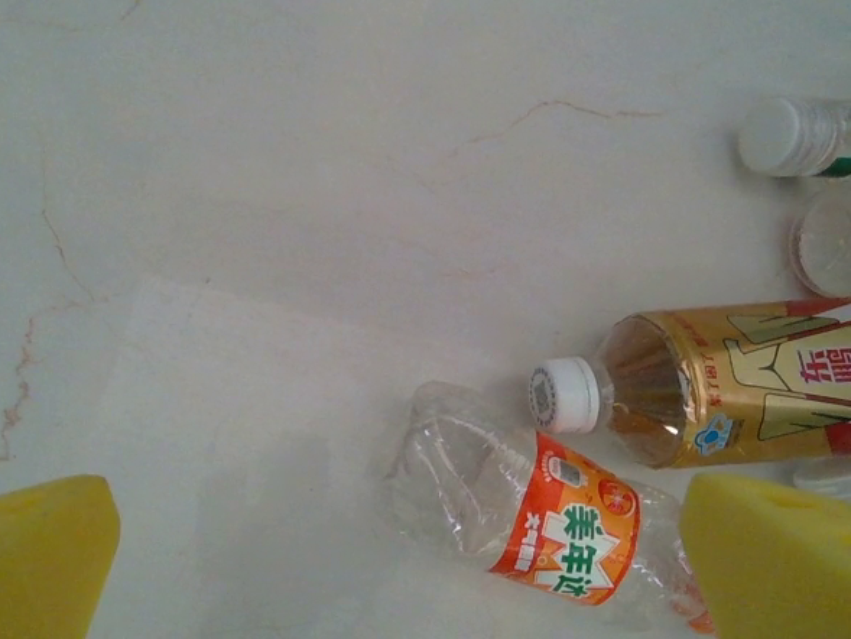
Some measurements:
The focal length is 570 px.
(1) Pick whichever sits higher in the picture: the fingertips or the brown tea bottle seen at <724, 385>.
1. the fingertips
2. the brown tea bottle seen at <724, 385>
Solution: 2
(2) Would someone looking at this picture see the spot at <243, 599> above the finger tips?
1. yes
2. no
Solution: 2
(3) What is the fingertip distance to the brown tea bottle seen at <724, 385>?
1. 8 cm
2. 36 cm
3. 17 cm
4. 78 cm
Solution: 3
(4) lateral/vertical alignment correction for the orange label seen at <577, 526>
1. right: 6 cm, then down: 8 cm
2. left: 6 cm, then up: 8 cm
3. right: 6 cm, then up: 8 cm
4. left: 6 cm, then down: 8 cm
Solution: 1
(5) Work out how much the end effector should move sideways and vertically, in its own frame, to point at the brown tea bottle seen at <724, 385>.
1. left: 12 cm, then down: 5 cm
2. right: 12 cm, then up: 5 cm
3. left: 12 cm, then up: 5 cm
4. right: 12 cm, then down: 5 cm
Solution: 4
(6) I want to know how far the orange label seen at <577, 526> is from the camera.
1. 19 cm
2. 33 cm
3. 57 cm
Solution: 1
